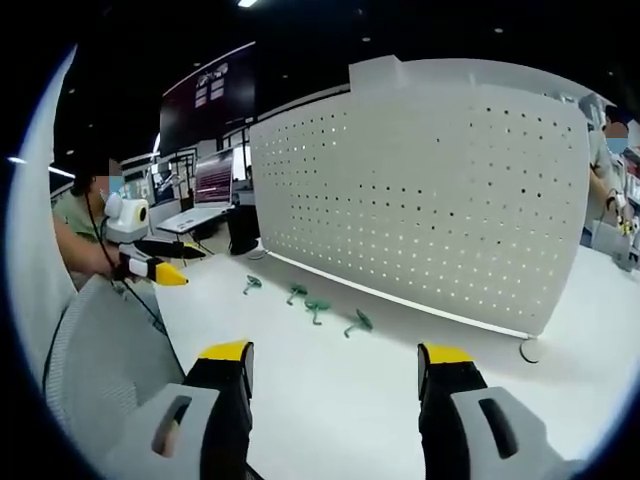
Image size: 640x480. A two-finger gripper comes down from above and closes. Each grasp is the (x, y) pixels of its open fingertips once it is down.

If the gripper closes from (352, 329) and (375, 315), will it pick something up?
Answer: Yes

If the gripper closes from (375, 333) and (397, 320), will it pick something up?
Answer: No

